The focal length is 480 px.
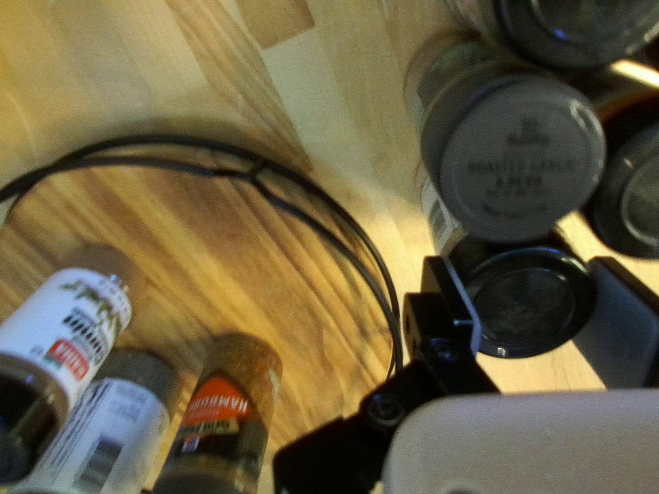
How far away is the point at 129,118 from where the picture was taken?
23.7cm

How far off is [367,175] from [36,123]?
16.8 cm

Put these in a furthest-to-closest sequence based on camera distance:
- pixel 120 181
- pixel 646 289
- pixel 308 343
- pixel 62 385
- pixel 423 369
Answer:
1. pixel 308 343
2. pixel 120 181
3. pixel 62 385
4. pixel 646 289
5. pixel 423 369

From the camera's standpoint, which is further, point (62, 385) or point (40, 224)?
point (40, 224)

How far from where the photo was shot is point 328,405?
29.2cm

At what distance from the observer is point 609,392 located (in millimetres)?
82

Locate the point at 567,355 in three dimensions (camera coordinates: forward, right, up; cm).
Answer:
(29.5, 14.6, -6.7)

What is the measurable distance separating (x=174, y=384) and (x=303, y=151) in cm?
15.3

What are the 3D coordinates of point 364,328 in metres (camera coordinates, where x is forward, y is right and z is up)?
(0.261, 0.019, -0.045)

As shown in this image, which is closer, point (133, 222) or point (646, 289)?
point (646, 289)

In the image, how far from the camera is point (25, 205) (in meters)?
0.235

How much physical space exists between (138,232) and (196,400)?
3.47 inches

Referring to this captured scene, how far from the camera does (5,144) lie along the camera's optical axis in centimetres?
24.8

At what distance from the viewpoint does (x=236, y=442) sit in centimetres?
20.9

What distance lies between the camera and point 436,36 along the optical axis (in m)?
0.210

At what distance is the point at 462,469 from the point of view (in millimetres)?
69

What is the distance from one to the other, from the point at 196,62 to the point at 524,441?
20.9cm
